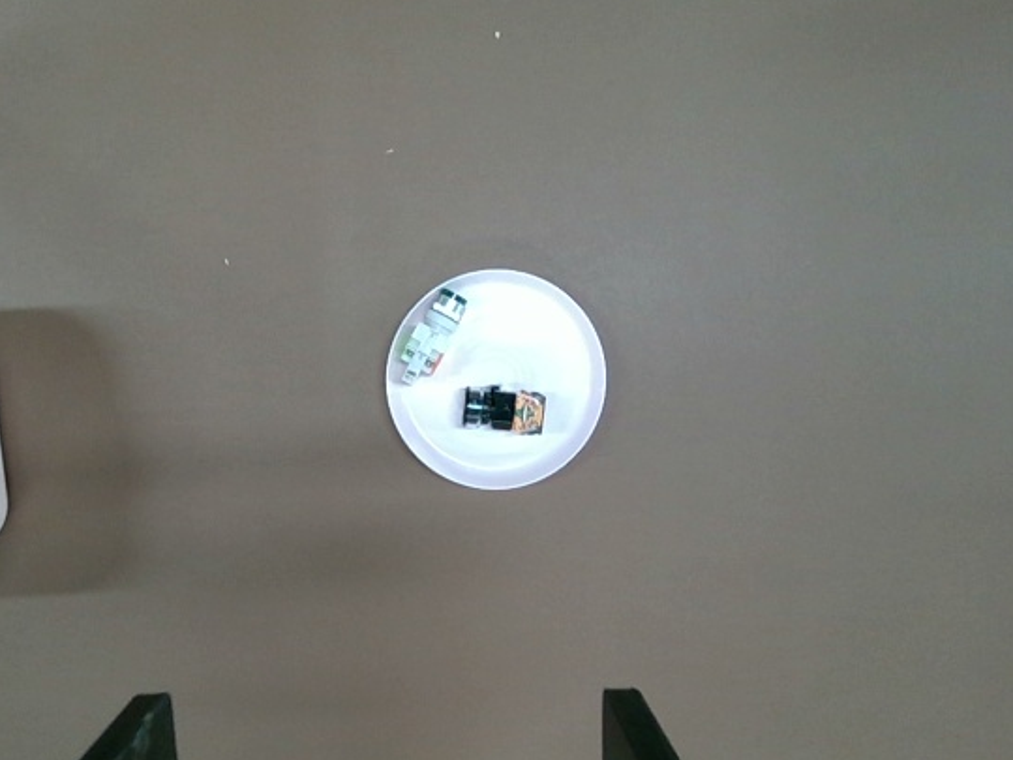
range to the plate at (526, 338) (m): 0.619
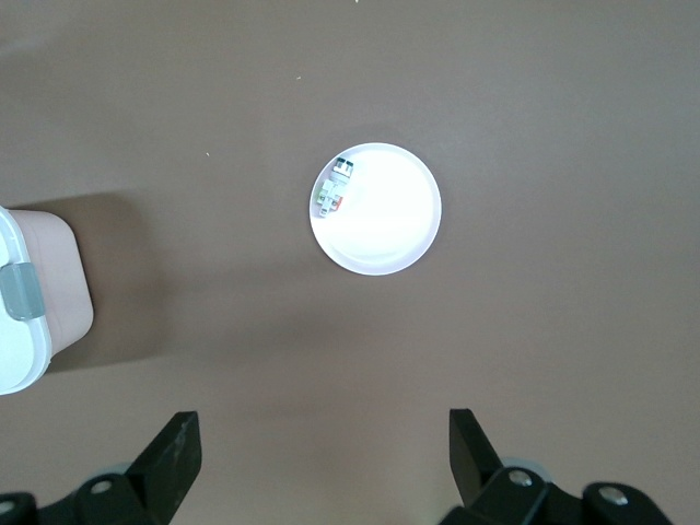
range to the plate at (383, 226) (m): 0.611
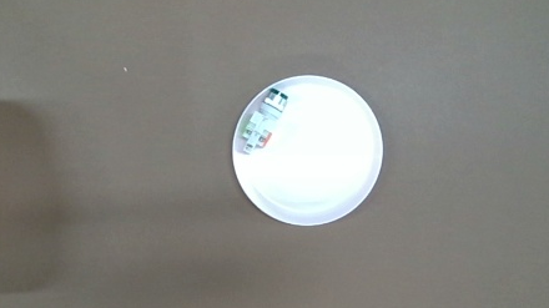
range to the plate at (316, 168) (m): 0.613
